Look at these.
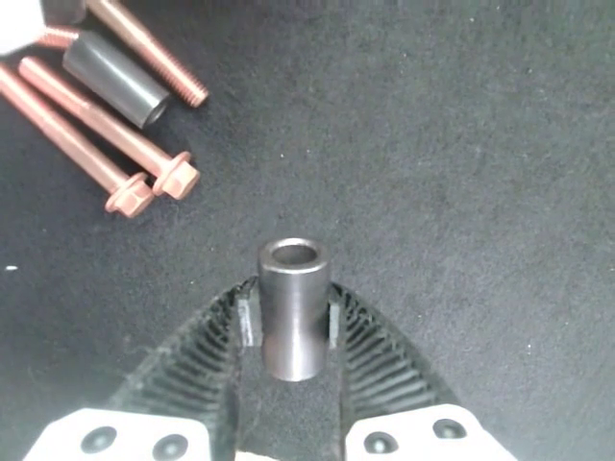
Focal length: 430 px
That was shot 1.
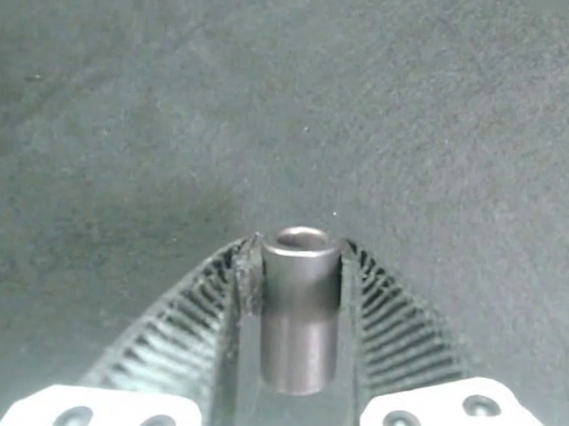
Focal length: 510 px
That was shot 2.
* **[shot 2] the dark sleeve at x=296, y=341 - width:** 1.9 cm
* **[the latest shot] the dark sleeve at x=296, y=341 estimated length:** 4.2 cm
